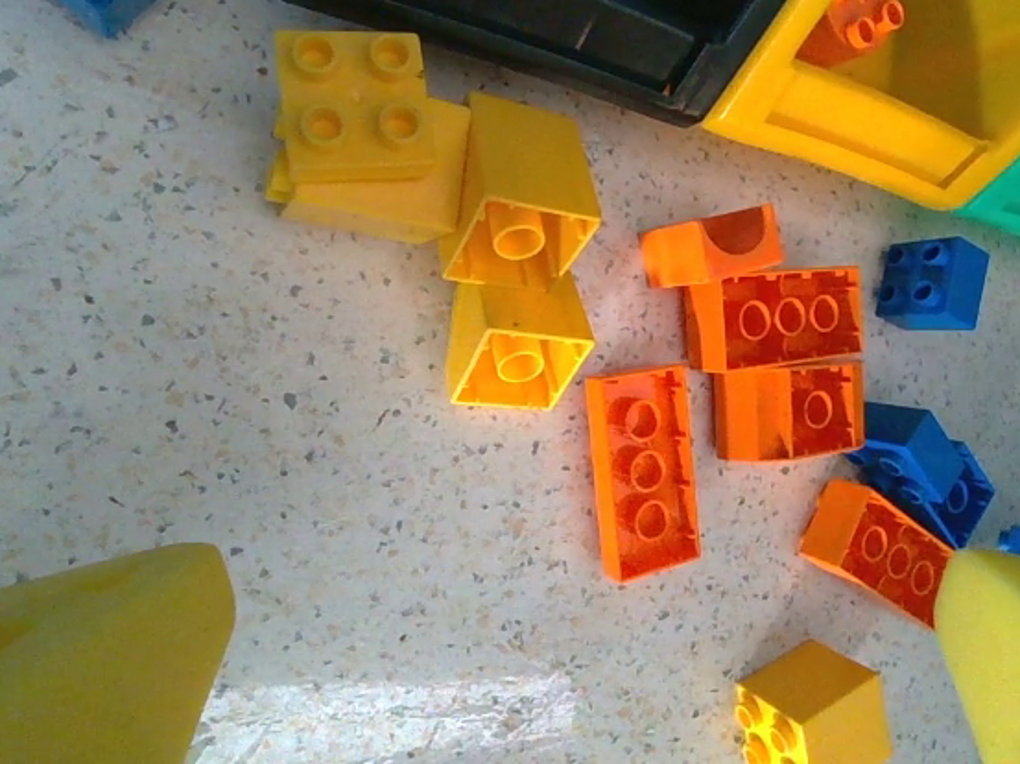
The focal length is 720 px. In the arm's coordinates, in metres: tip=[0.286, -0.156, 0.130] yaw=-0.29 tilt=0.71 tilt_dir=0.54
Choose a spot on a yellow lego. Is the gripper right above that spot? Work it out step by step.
Yellow lego: at (528, 218)
Going straight down, the gripper lands at: (366, 455)
Gap right in the image: about 0.030 m
Gap up in the image: about 0.062 m
Image right, in the arm's axes = (cos(yaw), sin(yaw)) = (cos(-0.29), sin(-0.29)) = (0.958, -0.286)
Image up, in the arm's axes = (-sin(yaw), cos(yaw)) = (0.286, 0.958)
Move = gap right * image right + gap up * image up = 0.030 * (0.958, -0.286) + 0.062 * (0.286, 0.958) = (0.046, 0.051) m
Target = tip + move = (0.286, -0.156) + (0.046, 0.051) = (0.332, -0.105) m
Distance to move = sqrt(0.046^2 + 0.051^2) = 0.069 m
Lined up (within 0.02 m)? 0.069 >= 0.02, so no
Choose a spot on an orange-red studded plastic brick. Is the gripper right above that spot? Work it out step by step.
Orange-red studded plastic brick: at (639, 412)
Going straight down, the gripper lands at: (366, 455)
Gap right in the image: about 0.083 m
Gap up in the image: about 0.009 m
Image right, in the arm's axes = (cos(yaw), sin(yaw)) = (cos(-0.29), sin(-0.29)) = (0.958, -0.286)
Image up, in the arm's axes = (-sin(yaw), cos(yaw)) = (0.286, 0.958)
Move = gap right * image right + gap up * image up = 0.083 * (0.958, -0.286) + 0.009 * (0.286, 0.958) = (0.082, -0.015) m
Target = tip + move = (0.286, -0.156) + (0.082, -0.015) = (0.368, -0.171) m
Distance to move = sqrt(0.082^2 + (-0.015)^2) = 0.083 m
Lined up (within 0.02 m)? 0.083 >= 0.02, so no
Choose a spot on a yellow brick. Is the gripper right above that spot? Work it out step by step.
Yellow brick: at (521, 344)
Going straight down, the gripper lands at: (366, 455)
Gap right in the image: about 0.035 m
Gap up in the image: about 0.030 m
Image right, in the arm's axes = (cos(yaw), sin(yaw)) = (cos(-0.29), sin(-0.29)) = (0.958, -0.286)
Image up, in the arm's axes = (-sin(yaw), cos(yaw)) = (0.286, 0.958)
Move = gap right * image right + gap up * image up = 0.035 * (0.958, -0.286) + 0.030 * (0.286, 0.958) = (0.042, 0.019) m
Target = tip + move = (0.286, -0.156) + (0.042, 0.019) = (0.328, -0.137) m
Distance to move = sqrt(0.042^2 + 0.019^2) = 0.046 m
Lined up (within 0.02 m)? 0.046 >= 0.02, so no
